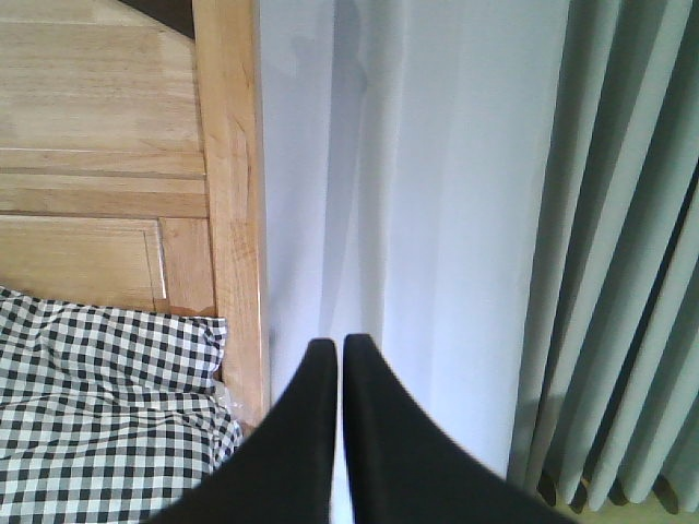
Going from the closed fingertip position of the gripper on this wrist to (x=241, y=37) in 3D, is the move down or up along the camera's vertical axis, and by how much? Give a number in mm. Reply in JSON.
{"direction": "up", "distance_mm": 249}

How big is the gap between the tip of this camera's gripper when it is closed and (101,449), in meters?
0.560

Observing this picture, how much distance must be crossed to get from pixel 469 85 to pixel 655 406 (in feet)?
2.559

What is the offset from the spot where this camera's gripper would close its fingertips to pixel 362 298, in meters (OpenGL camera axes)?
(0.036, -0.061, -0.700)

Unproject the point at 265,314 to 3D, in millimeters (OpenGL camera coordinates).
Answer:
(-102, -108, -764)

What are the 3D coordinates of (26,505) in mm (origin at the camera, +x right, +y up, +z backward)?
(-305, -262, -532)

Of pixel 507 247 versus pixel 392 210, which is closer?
pixel 392 210

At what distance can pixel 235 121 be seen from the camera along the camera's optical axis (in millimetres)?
630

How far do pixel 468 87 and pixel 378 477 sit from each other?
0.723m

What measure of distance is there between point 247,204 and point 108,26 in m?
0.247

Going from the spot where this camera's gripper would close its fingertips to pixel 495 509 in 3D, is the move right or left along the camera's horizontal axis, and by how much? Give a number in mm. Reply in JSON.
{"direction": "right", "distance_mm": 17}

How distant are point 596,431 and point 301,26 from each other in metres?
0.944

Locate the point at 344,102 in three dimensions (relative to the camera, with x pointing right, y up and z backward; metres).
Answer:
(0.009, 0.194, -0.770)

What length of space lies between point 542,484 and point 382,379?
132.3 centimetres

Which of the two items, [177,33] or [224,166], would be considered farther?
[224,166]

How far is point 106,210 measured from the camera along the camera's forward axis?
0.690m

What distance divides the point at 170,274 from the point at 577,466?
91.8 centimetres

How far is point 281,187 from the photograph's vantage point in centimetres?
80.6

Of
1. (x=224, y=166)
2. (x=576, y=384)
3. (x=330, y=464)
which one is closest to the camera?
(x=330, y=464)

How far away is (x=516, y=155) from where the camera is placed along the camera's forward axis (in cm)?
75.2

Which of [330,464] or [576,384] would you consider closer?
[330,464]

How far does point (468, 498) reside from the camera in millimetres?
62

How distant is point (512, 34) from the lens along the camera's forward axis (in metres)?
0.701

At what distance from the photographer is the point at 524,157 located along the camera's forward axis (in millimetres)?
752

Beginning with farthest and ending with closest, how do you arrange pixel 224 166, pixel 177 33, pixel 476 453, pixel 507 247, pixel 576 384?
pixel 576 384 → pixel 476 453 → pixel 507 247 → pixel 224 166 → pixel 177 33

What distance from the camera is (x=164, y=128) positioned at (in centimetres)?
64.5

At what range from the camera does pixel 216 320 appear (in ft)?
2.442
